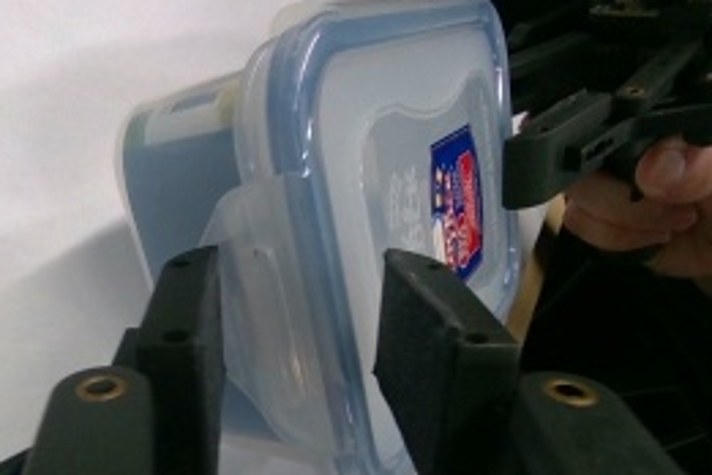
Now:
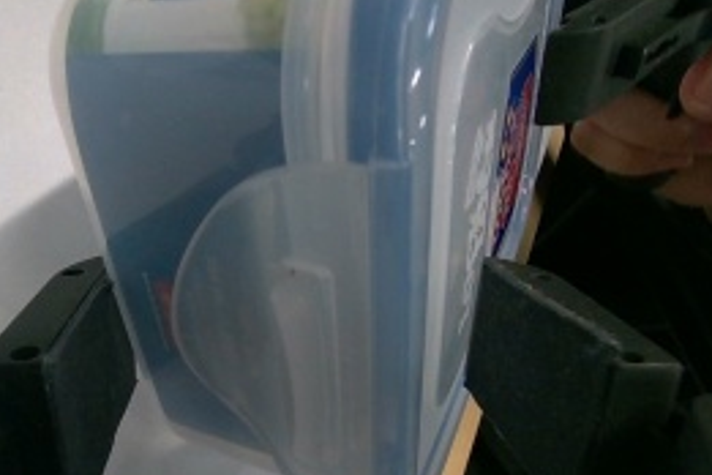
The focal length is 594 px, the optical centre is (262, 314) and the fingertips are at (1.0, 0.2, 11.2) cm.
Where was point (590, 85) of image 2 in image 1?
[546, 177]
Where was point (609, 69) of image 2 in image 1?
[558, 165]
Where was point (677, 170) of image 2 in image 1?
[661, 245]
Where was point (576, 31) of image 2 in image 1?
[525, 138]
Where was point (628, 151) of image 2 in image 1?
[611, 229]
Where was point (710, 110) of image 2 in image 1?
[664, 193]
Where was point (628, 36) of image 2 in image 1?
[569, 140]
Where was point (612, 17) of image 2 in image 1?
[553, 127]
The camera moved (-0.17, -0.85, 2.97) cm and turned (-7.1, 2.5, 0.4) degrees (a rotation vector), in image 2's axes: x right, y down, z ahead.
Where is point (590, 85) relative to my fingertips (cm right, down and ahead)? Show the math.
In image 1: (546, 177)
Lens distortion: small
Corrected for the turn = (546, 177) rotated by (7.1, -2.5, -0.4) degrees = (523, 98)
Shift in x = 523 - 590 = -67 px
Pixels from centre = 523 - 262 = 261 px
Depth = (focal length * move right - pixels from centre * move ahead) / shift = (594 * (-0.17) - 261 * 2.97) / (-67) = (-100.98 - 775.17) / (-67) = -876.15 / (-67) = 13.1 cm
Right of the camera = (x - centre x) * depth / focal length = (590 - 262) * 13.1 / 594 = 7.2 cm
Down from the camera = (y - centre y) * depth / focal length = (85 - 314) * 13.1 / 594 = -5.1 cm
Offset = (right, down, depth) - fingertips = (7.2, -5.1, 13.1) - (1.0, 0.2, 11.2) = (6.2, -5.3, 1.9) cm
Would the fingertips close on that exact spot? no
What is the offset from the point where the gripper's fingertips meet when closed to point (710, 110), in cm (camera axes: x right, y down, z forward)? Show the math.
In image 1: (664, 193)
Lens distortion: small
Corrected for the turn = (664, 193) rotated by (7.1, -2.5, -0.4) degrees = (639, 116)
Shift in x = 639 - 710 = -71 px
Pixels from centre = 639 - 262 = 377 px
Depth = (focal length * move right - pixels from centre * move ahead) / shift = (594 * (-0.17) - 377 * 2.97) / (-71) = (-100.98 - 1119.69) / (-71) = -1220.67 / (-71) = 17.2 cm
Right of the camera: about 13.1 cm
Down from the camera: about -6.0 cm
Offset = (right, down, depth) - fingertips = (13.1, -6.0, 17.2) - (1.0, 0.2, 11.2) = (12.1, -6.2, 6.0) cm
Would the fingertips close on that exact spot? no
